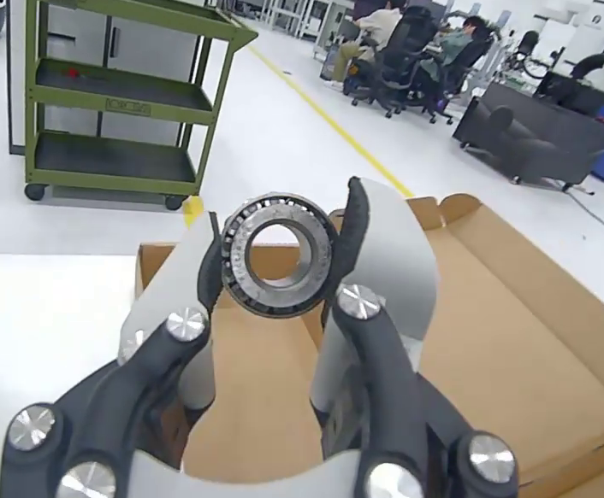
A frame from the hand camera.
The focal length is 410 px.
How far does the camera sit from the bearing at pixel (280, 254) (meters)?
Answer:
Looks like 0.517 m.
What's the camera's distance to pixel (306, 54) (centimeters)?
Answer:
490.6 cm, roughly.
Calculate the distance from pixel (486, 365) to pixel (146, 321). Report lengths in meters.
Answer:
Just about 0.419 m.
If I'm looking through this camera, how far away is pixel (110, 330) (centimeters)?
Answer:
Maybe 43.0 cm.
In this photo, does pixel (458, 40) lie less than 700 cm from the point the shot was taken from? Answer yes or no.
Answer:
Yes
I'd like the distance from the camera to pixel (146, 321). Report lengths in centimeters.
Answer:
That's 8.8 cm.
